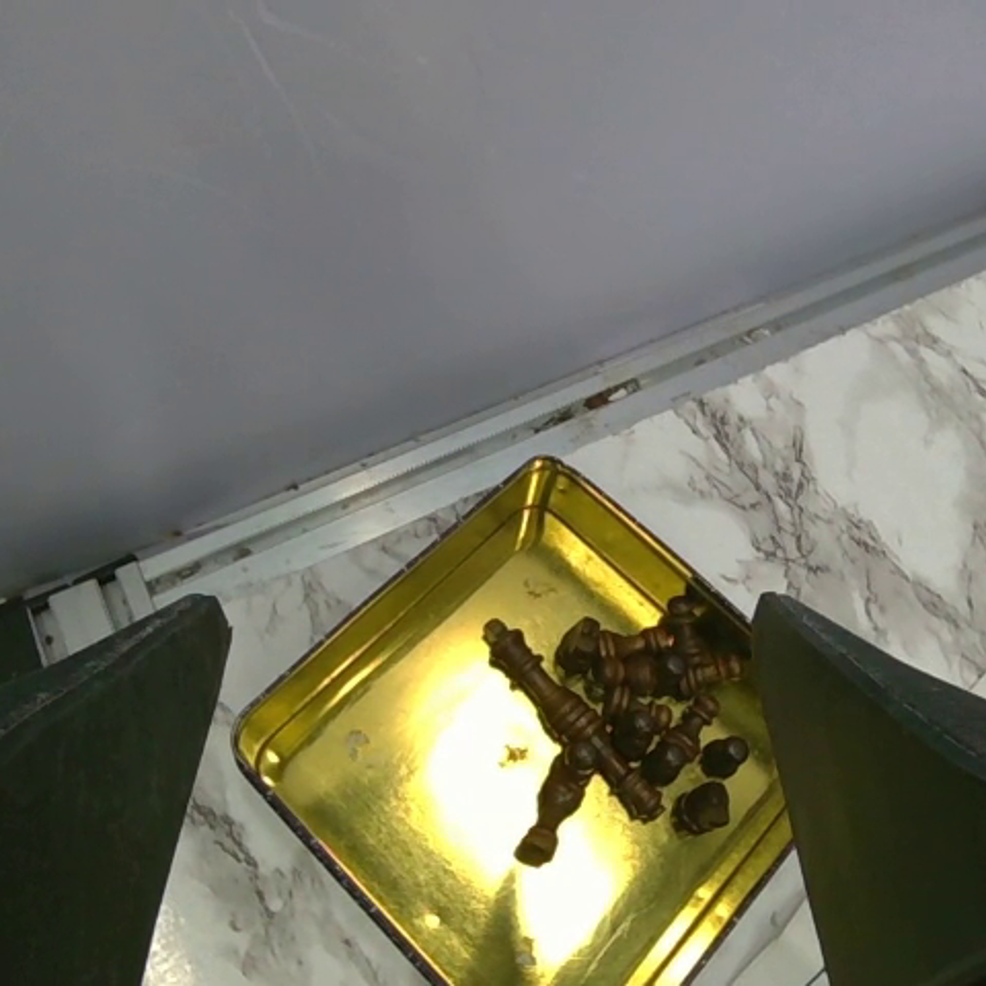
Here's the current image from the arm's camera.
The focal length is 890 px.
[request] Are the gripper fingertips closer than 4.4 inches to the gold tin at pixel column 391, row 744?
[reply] nope
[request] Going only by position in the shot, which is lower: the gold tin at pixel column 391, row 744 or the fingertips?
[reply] the gold tin at pixel column 391, row 744
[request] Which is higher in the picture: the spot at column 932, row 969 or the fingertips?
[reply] the fingertips
